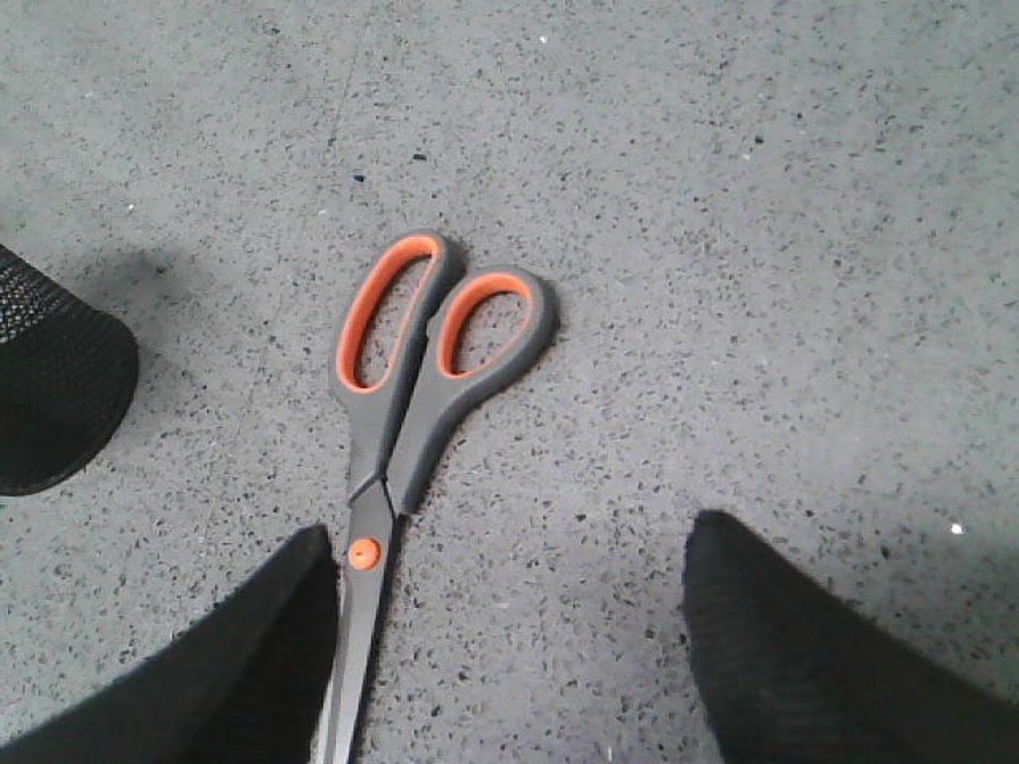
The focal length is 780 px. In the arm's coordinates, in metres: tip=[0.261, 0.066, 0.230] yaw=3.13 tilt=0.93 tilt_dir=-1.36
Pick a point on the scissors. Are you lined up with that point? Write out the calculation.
Scissors: pixel (406, 432)
Where the gripper would land, going straight down: (644, 689)
Offset right in the picture ≈ -0.067 m
Offset up in the picture ≈ 0.082 m
Picture right, in the arm's axes = (cos(yaw), sin(yaw)) = (cos(3.13), sin(3.13)) = (-1.000, 0.012)
Picture up, in the arm's axes = (-sin(yaw), cos(yaw)) = (-0.012, -1.000)
Move = offset right * picture right + offset up * picture up = -0.067 * (-1.000, 0.012) + 0.082 * (-0.012, -1.000) = (0.066, -0.083) m
New position = tip + move = (0.261, 0.066) + (0.066, -0.083) = (0.327, -0.017) m
Length of the move = sqrt(0.066^2 + (-0.083)^2) = 0.106 m
Lined up (within 0.02 m)? 0.106 >= 0.02, so no
